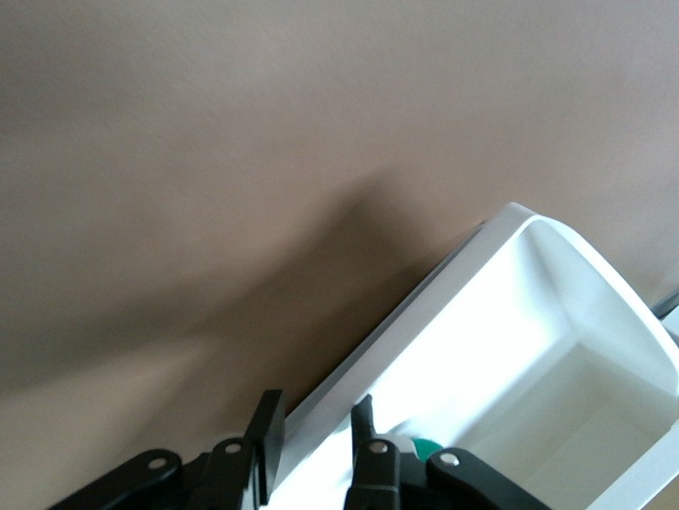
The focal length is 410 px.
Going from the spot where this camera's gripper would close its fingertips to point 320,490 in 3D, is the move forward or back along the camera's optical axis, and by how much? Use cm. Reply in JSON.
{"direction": "forward", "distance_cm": 2.4}

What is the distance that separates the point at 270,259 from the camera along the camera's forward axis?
0.207 meters

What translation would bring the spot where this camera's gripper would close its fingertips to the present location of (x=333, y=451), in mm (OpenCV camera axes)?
(6, 19, 11)

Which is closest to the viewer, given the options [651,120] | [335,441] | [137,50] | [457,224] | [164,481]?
[164,481]

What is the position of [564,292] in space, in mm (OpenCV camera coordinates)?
(111, 16, 203)

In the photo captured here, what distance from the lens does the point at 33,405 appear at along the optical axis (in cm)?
18.5

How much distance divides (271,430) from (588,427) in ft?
0.616

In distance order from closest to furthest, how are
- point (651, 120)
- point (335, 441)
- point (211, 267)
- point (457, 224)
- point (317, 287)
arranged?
1. point (335, 441)
2. point (211, 267)
3. point (317, 287)
4. point (457, 224)
5. point (651, 120)

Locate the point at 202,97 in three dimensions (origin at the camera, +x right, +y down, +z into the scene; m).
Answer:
(-0.051, -0.059, 0.149)

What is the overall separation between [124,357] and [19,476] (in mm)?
84

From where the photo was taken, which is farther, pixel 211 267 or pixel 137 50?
pixel 211 267

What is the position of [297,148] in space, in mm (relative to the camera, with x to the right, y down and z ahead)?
(-20, -49, 180)

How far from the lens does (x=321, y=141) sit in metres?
0.184

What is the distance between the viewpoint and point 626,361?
0.212 m

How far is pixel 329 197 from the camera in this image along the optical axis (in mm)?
203

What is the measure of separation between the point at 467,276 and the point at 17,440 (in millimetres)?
217

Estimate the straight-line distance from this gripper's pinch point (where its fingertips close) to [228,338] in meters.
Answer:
0.080

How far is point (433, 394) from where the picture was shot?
229 millimetres

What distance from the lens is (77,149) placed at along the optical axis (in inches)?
5.48

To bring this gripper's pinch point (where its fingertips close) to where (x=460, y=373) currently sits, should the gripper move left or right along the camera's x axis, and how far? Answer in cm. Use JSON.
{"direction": "right", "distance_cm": 7.6}

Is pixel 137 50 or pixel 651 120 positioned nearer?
pixel 137 50

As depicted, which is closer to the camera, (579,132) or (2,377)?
(2,377)

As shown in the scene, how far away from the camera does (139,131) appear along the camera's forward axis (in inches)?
5.72

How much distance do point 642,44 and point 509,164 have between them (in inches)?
4.44

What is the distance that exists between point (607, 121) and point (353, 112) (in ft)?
0.689

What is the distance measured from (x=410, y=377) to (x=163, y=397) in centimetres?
13.3

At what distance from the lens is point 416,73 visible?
188 millimetres
